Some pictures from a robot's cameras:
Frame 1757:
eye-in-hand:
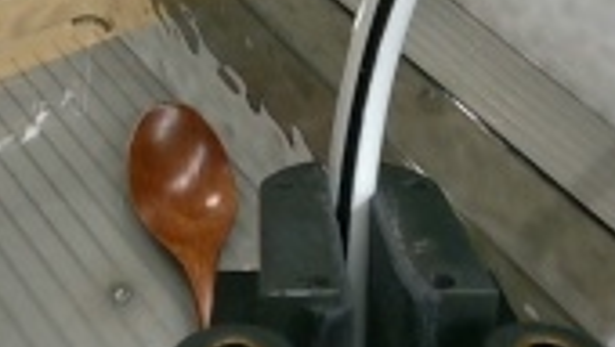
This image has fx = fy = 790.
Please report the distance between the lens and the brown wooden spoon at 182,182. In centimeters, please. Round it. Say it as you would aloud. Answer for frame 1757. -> twenty-nine centimetres
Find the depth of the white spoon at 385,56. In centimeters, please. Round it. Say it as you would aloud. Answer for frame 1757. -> nine centimetres
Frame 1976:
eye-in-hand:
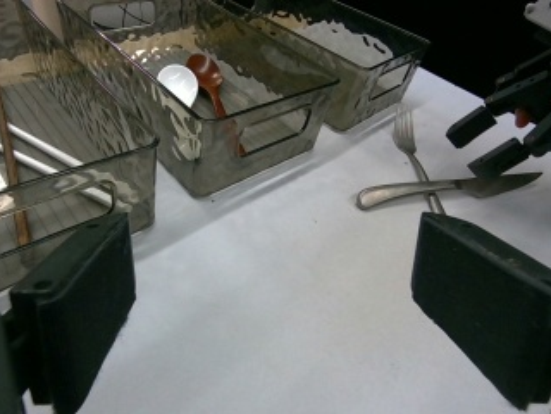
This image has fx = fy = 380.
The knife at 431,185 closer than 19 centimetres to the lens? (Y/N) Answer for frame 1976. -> N
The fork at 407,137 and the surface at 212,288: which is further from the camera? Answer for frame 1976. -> the fork at 407,137
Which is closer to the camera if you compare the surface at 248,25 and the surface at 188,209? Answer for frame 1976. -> the surface at 188,209
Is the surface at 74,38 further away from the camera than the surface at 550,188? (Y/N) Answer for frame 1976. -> N
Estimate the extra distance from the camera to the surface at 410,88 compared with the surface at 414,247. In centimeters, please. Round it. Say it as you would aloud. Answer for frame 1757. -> twenty centimetres
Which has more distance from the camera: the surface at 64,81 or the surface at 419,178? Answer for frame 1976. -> the surface at 419,178
